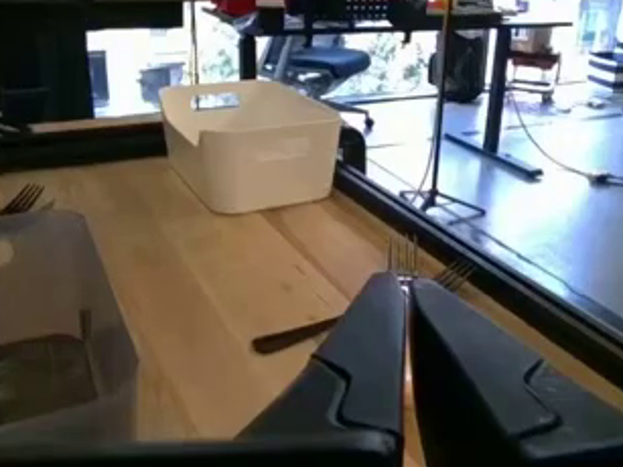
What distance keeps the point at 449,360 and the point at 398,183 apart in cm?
308.5

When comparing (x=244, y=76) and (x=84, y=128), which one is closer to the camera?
(x=84, y=128)

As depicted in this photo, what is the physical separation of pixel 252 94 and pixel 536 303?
0.44m

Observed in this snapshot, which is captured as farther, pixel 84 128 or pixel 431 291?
pixel 84 128

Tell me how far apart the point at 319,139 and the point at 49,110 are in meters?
3.14

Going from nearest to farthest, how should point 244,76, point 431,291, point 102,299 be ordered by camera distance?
1. point 431,291
2. point 102,299
3. point 244,76

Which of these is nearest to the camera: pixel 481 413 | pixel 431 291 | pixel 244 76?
pixel 481 413

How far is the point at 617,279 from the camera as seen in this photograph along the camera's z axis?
2287 mm

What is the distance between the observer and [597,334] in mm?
408

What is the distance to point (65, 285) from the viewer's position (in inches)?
17.22

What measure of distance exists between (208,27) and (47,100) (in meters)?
0.97

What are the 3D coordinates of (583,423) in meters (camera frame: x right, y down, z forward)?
(0.025, 0.018, 0.060)

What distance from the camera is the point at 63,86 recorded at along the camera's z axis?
11.076 ft

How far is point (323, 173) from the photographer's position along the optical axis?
2.061 feet

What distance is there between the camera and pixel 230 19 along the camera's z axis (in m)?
2.60

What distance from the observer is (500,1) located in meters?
4.48

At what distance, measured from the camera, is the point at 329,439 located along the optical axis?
37mm

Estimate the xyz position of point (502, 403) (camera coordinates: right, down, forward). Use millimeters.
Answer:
(19, 16, 64)

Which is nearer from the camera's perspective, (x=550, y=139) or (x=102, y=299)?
(x=102, y=299)

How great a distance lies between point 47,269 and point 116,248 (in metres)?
0.11

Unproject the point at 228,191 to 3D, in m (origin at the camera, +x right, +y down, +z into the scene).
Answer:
(-0.073, -0.038, 0.595)

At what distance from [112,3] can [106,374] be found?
33.92 inches

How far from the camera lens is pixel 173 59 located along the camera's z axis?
3734 mm
